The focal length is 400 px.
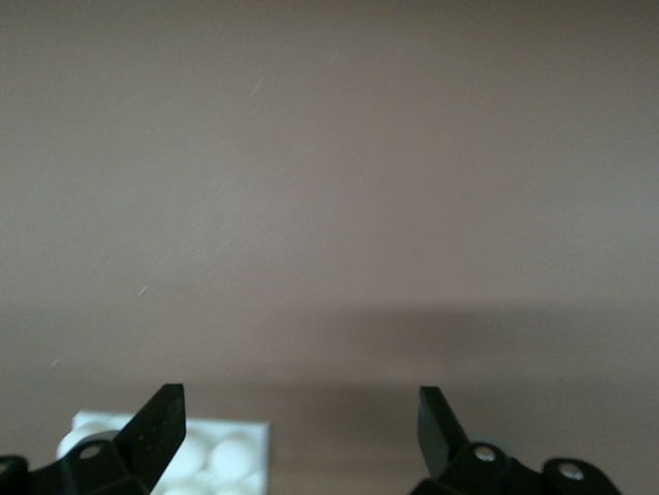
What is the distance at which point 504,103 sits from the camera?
0.27 meters

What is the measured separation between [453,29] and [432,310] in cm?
19.2

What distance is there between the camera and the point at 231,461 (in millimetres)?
252

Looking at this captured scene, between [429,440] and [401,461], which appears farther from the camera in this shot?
[401,461]

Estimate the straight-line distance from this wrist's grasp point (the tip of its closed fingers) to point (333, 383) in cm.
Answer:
10.4

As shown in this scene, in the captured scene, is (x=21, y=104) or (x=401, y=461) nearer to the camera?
(x=401, y=461)

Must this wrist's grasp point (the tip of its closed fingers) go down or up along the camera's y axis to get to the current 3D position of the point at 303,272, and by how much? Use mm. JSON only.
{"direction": "up", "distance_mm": 44}

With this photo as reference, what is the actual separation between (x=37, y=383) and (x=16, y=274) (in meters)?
0.08

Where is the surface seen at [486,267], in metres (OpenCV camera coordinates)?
(0.102, 0.012, 0.263)

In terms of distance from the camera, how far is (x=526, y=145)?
265mm

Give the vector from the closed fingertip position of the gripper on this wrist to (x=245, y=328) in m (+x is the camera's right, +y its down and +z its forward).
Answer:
(-0.047, -0.007, 0.103)

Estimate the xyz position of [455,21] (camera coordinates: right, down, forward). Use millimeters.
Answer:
(85, -157, 272)

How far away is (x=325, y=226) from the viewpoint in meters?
0.27

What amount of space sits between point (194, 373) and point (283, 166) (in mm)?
152

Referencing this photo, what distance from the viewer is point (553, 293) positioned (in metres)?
0.26

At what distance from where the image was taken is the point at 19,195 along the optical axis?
0.914ft

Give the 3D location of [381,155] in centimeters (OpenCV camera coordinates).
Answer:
(3.3, -6.3, 26.9)

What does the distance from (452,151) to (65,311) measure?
0.29 m

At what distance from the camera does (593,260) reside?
260mm

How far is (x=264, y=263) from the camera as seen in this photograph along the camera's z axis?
26.9cm

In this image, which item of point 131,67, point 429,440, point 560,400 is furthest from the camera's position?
point 131,67

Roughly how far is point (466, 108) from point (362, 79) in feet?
0.24

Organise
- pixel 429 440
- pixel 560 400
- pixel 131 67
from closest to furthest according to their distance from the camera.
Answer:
pixel 429 440 → pixel 560 400 → pixel 131 67

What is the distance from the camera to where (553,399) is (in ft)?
0.84

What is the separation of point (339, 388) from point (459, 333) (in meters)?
0.09

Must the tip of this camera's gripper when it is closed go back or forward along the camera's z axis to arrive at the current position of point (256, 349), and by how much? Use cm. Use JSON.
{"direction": "forward", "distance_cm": 10.2}

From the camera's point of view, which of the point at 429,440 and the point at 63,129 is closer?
the point at 429,440
